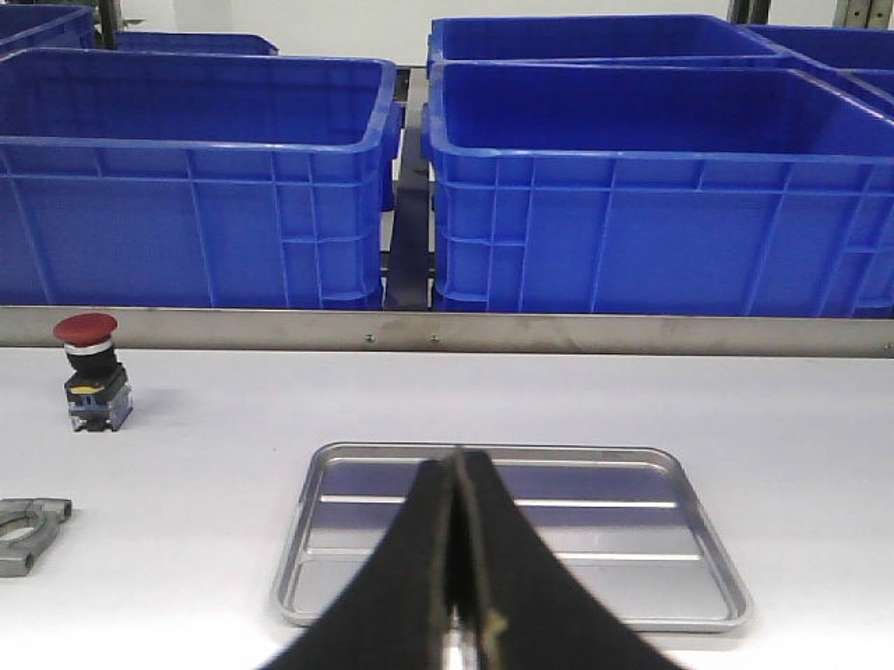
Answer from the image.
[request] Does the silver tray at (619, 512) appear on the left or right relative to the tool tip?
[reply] Right
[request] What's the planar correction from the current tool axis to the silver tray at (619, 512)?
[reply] Right by 10.1 centimeters; down by 17.8 centimeters
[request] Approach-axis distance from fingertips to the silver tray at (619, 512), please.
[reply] 23.9 centimeters
